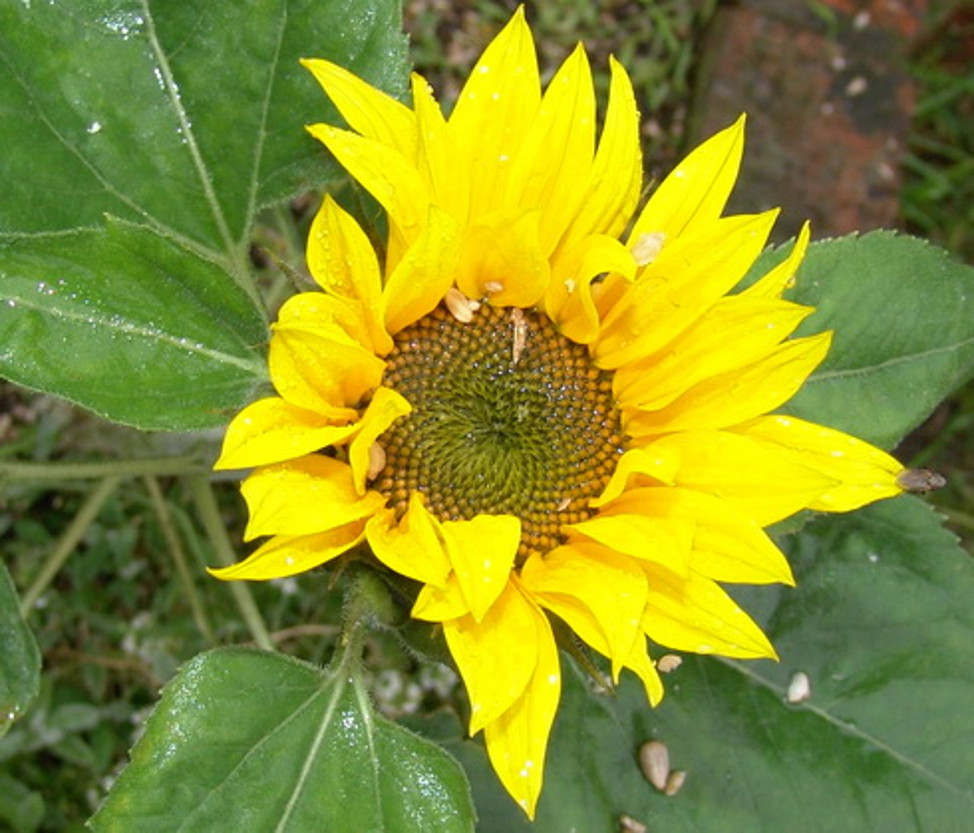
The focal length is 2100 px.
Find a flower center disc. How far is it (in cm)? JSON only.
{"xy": [499, 422], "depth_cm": 43.8}
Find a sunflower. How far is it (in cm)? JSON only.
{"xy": [541, 392], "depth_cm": 44.2}
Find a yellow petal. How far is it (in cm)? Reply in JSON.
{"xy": [527, 720], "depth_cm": 40.8}
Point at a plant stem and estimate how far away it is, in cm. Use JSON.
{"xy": [227, 557], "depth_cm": 51.5}
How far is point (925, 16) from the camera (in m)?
0.709
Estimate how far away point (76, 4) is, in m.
0.438
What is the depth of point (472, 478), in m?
0.435
